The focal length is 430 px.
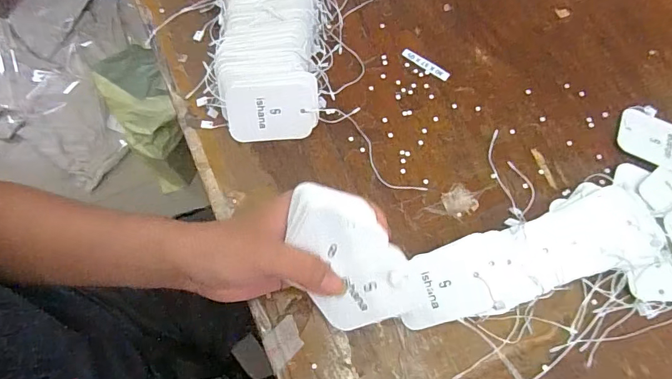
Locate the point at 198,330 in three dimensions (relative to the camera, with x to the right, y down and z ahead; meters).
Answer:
(-0.157, 0.161, 0.489)

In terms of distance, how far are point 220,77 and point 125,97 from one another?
572 mm

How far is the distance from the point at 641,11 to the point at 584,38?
0.064m

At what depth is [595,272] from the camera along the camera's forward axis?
33.1 centimetres

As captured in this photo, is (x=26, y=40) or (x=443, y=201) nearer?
(x=443, y=201)

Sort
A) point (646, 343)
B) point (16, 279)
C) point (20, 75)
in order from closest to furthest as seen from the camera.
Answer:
point (16, 279)
point (646, 343)
point (20, 75)

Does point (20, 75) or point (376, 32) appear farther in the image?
point (20, 75)

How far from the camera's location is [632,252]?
0.335 meters

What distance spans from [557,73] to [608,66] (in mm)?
46

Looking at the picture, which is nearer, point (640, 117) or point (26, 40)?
point (640, 117)

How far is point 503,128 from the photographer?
1.269 feet

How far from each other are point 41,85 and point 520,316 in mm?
1209

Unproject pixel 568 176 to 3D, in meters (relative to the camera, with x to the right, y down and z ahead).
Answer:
(0.196, -0.011, 0.375)

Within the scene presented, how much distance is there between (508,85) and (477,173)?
0.310 ft

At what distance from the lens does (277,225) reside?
0.272 metres

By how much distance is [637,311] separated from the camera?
342 mm

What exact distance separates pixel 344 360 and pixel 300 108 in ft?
0.658

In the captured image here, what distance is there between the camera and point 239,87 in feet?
1.135

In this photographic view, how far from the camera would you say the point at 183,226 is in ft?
0.967

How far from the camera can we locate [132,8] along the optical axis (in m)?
1.113

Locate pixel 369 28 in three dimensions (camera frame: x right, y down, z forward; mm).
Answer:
(31, -153, 412)

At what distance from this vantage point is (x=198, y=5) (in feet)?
1.320

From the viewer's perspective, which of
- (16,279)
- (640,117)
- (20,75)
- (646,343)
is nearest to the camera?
(16,279)
